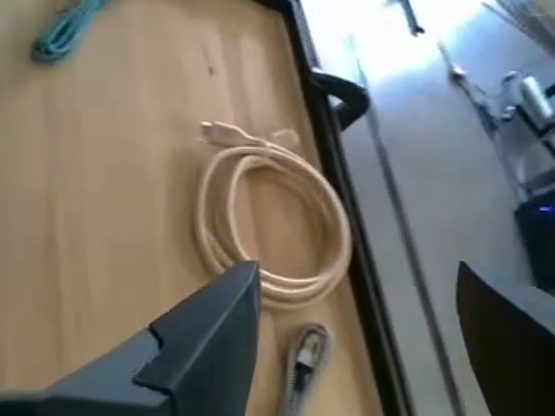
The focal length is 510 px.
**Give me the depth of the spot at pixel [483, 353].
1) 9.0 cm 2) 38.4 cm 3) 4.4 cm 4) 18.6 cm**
1) 9.0 cm

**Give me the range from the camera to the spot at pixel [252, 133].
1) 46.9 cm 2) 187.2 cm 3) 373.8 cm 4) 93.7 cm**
1) 46.9 cm

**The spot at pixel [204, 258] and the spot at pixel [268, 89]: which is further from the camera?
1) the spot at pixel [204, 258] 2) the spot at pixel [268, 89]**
2) the spot at pixel [268, 89]

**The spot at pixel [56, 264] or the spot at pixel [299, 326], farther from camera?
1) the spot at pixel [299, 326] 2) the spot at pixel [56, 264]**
1) the spot at pixel [299, 326]

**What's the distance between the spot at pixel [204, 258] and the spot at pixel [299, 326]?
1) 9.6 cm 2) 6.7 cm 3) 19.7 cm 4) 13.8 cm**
1) 9.6 cm

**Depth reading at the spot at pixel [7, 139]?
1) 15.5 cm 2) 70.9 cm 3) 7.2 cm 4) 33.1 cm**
4) 33.1 cm

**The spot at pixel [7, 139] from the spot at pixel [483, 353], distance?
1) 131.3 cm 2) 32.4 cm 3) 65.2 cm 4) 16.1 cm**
2) 32.4 cm

